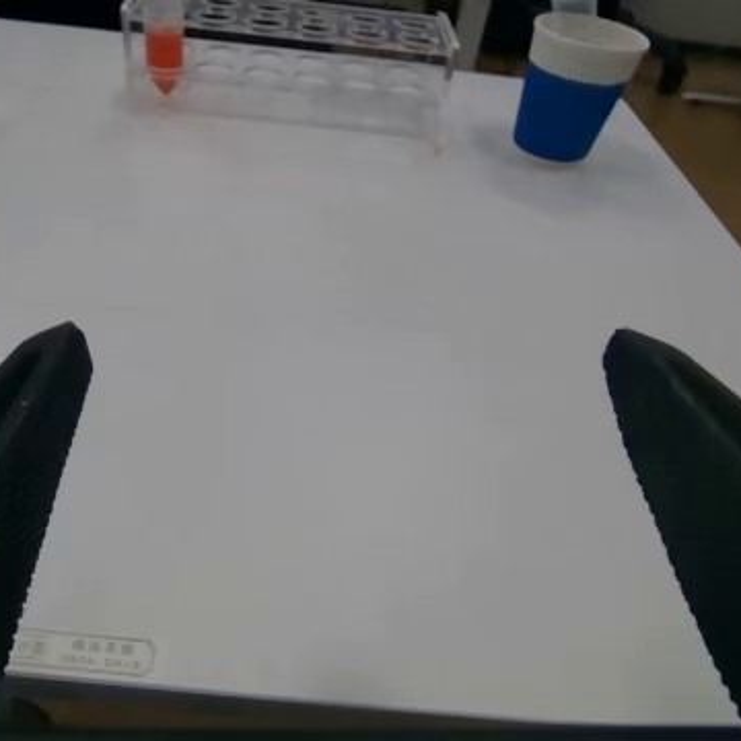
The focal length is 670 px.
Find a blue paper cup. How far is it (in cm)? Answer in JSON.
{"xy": [587, 50], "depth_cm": 43.2}
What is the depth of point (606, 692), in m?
0.224
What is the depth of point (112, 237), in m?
0.384
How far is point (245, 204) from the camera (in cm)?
42.4
